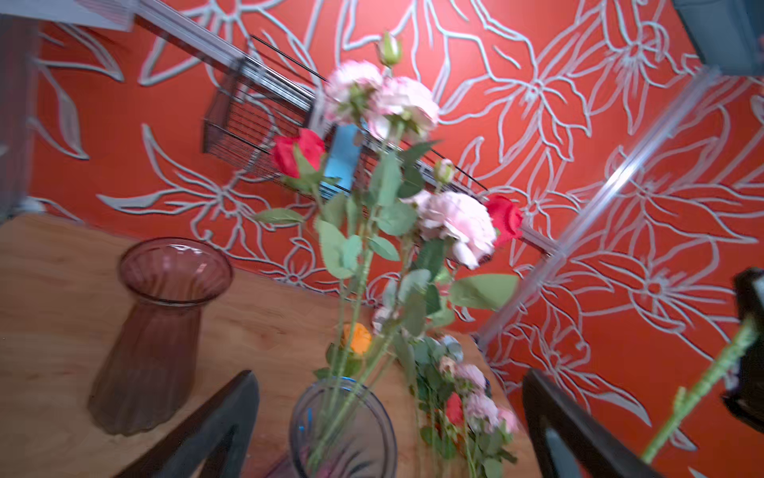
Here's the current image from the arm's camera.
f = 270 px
Measuring the brown ribbed vase's sideways offset from the gripper along the camera's left-to-right axis, is it negative or positive? Return JSON.
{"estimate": "negative"}
Slicing the image top to bottom at a point between the red rose seen at (505, 213) and the brown ribbed vase, would the red rose seen at (505, 213) be in the left or right half? Return JSON.
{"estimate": "right"}
If the image were rotated a full 360 degrees, which side would the red rose seen at (505, 213) be on, right or left? Return JSON.
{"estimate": "right"}
